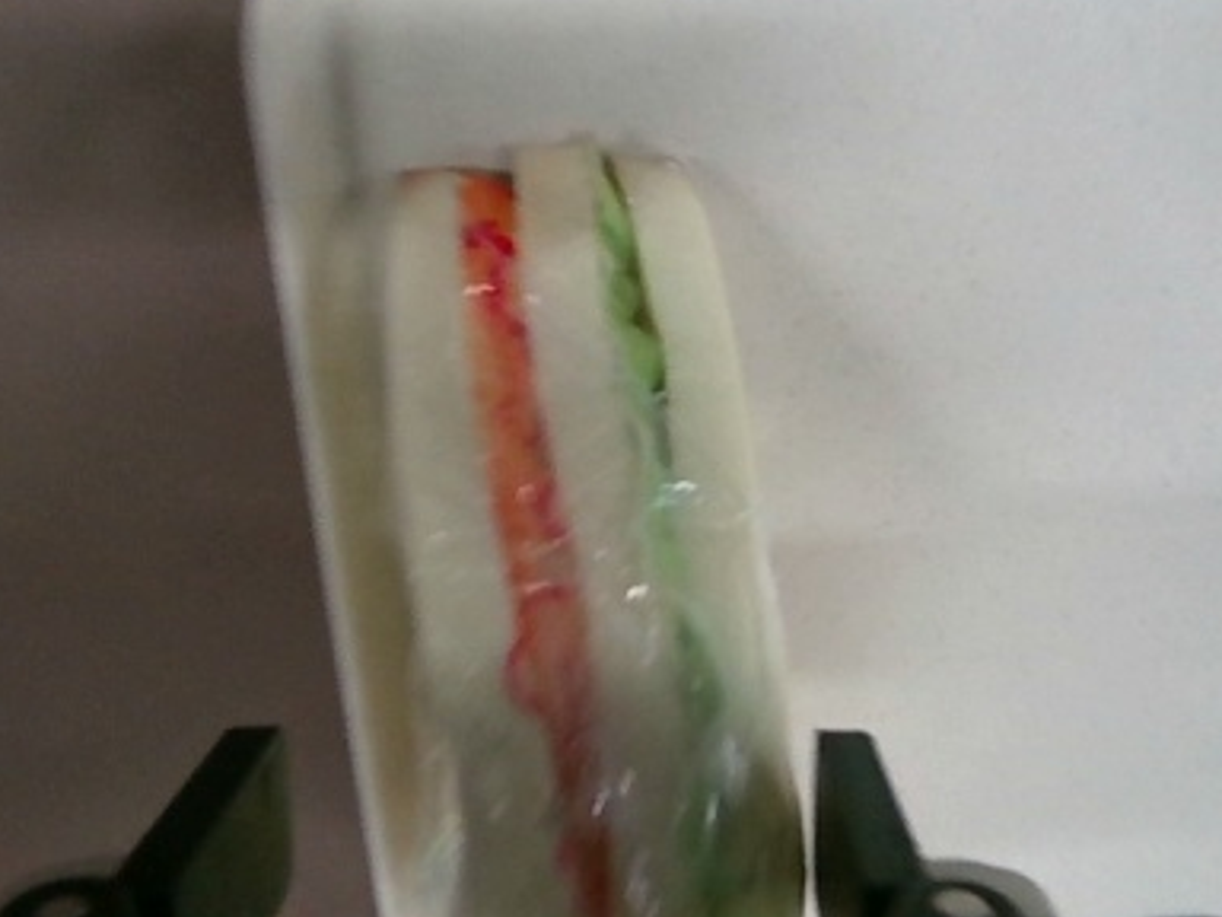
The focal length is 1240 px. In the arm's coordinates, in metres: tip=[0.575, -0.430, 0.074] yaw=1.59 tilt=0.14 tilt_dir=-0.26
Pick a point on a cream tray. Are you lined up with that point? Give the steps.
Cream tray: pixel (1147, 234)
Where the gripper would land: (556, 772)
Error right in the picture ≈ 0.093 m
Error up in the picture ≈ 0.060 m
Picture right, in the arm's axes = (cos(yaw), sin(yaw)) = (cos(1.59), sin(1.59)) = (-0.019, 1.000)
Picture up, in the arm's axes = (-sin(yaw), cos(yaw)) = (-1.000, -0.019)
Move = error right × picture right + error up × picture up = 0.093 × (-0.019, 1.000) + 0.060 × (-1.000, -0.019) = (-0.062, 0.092) m
Goal = tip + move = (0.575, -0.430) + (-0.062, 0.092) = (0.513, -0.338) m
Distance to move = √((-0.062)² + 0.092²) = 0.111 m
Lined up (within 0.02 m)? 0.111 ≥ 0.02, so no
